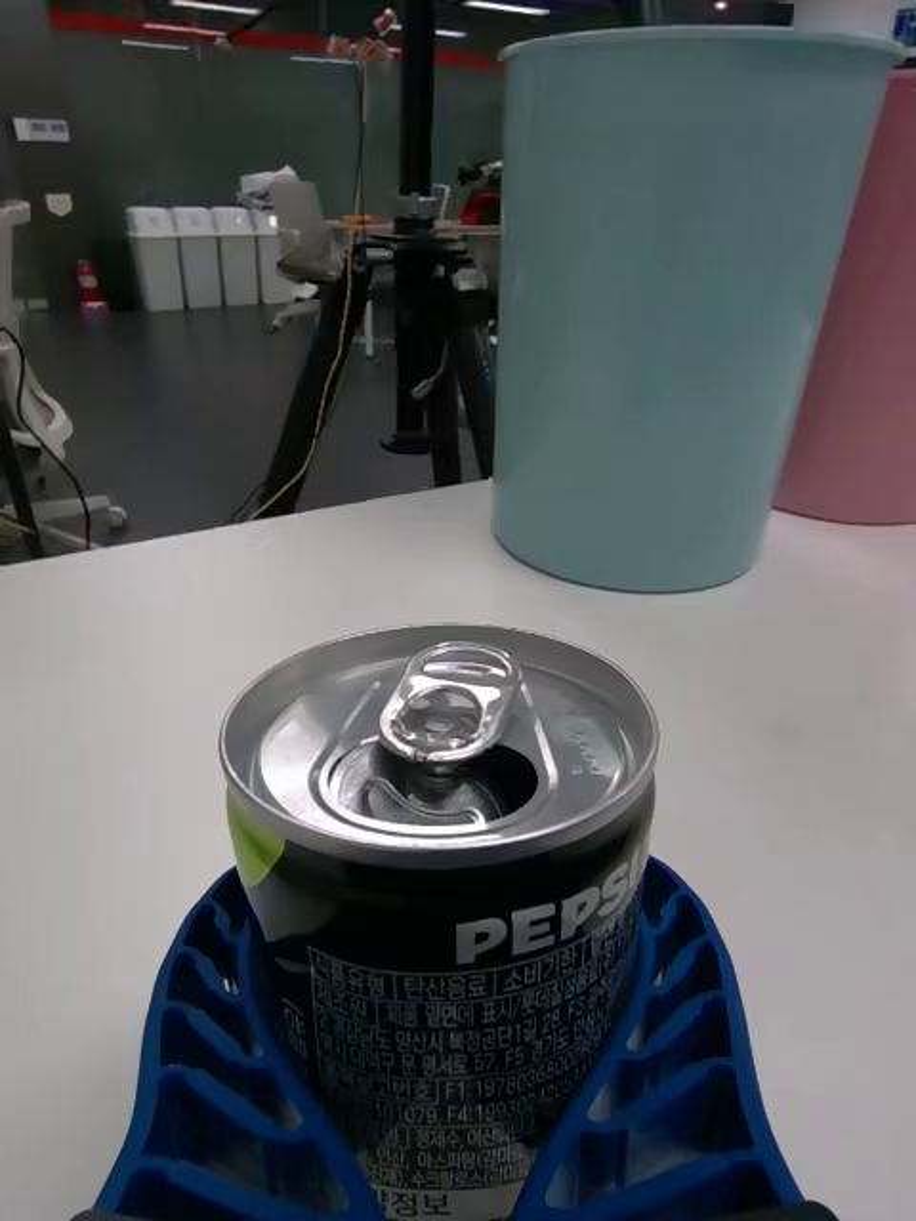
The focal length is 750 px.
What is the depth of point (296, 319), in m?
5.578
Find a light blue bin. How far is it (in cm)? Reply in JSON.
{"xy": [668, 252], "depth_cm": 28.6}
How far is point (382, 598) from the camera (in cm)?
35.8
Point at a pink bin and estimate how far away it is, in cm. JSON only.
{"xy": [853, 439], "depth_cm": 42.6}
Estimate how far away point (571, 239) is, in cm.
29.8
